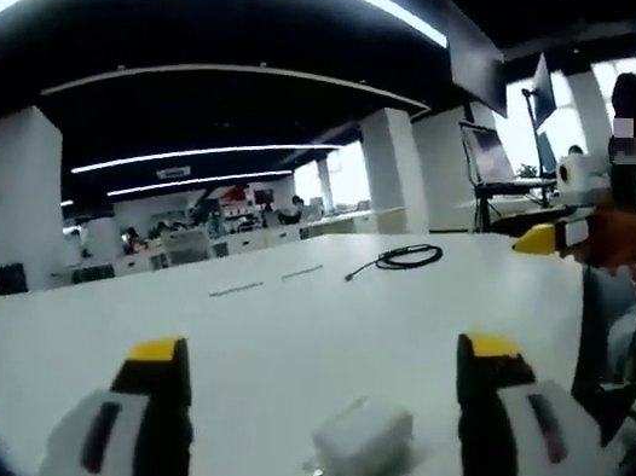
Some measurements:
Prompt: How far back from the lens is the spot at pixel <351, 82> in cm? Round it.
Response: Approximately 330 cm

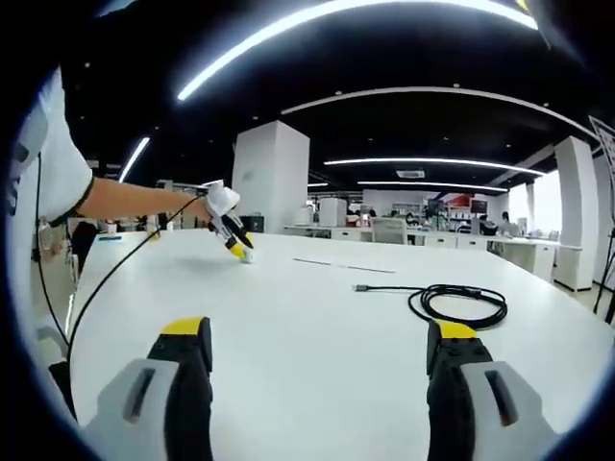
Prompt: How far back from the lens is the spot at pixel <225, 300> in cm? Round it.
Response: Approximately 28 cm

